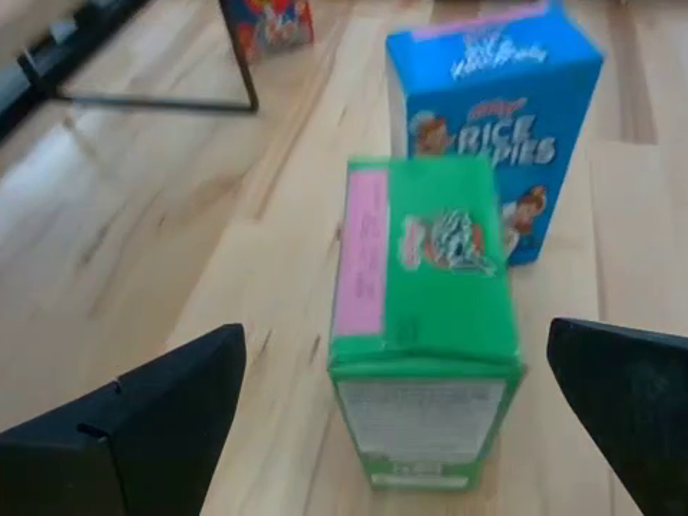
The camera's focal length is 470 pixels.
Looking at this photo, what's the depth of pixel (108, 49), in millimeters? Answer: Maybe 468 mm.
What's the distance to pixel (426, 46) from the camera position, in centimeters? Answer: Depth: 17.7 cm.
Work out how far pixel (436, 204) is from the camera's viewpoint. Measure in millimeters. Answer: Close to 127 mm.
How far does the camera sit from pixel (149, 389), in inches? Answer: Close to 2.8 in.
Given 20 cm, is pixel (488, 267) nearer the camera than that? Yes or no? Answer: yes
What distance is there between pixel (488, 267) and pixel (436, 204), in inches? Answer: I get 1.0 in.
